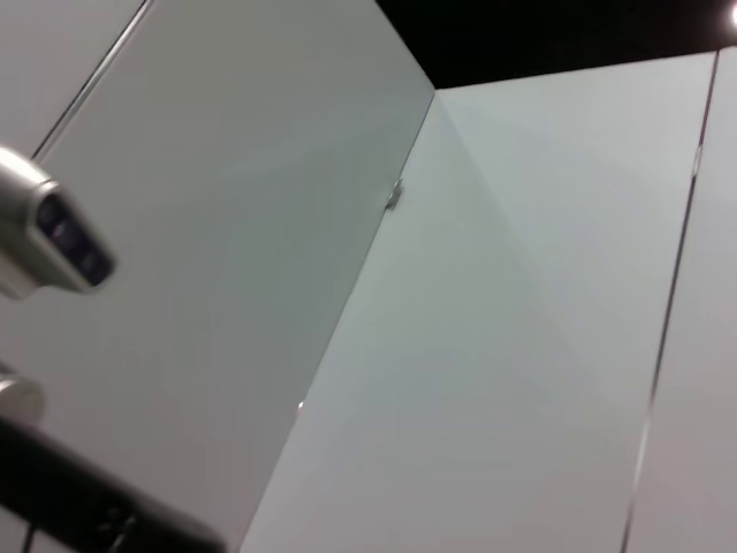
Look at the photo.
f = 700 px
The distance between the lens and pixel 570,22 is 2174 mm.
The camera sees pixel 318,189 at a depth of 873 mm.
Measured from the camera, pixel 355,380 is 833 mm away.
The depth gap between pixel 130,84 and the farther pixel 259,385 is 109 mm.
